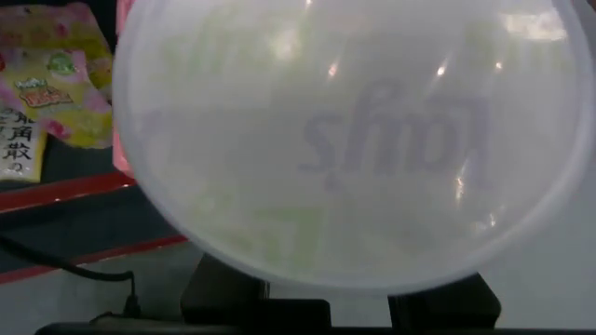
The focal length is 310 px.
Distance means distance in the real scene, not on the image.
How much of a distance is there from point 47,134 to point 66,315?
636 millimetres

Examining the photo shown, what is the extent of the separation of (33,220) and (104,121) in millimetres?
542

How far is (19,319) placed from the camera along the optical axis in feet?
2.972

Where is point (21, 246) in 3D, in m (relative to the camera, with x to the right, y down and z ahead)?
(-0.803, 0.227, 0.894)

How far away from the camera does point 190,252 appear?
1.022 metres

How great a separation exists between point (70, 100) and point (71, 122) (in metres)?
0.057

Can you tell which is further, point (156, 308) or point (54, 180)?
point (156, 308)

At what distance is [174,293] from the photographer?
0.987 m

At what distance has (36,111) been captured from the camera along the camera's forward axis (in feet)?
1.687

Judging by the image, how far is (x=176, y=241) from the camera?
3.133 ft

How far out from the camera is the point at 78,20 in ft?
1.648

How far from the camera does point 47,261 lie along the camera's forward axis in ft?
2.935

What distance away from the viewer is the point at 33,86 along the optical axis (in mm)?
476

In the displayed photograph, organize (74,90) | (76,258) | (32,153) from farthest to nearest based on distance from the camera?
(76,258) > (32,153) > (74,90)

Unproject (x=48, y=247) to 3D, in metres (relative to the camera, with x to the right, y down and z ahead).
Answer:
(-0.733, 0.233, 0.904)

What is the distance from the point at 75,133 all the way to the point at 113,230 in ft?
1.570

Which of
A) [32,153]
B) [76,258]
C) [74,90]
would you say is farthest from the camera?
[76,258]

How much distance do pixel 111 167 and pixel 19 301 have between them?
2.286ft

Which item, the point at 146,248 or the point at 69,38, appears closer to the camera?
the point at 69,38

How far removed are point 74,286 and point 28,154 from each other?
0.568 metres

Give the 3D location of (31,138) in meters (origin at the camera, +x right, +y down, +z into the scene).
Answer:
(-0.504, -0.059, 0.579)

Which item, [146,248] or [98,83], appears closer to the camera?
[98,83]

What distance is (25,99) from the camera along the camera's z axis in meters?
0.493
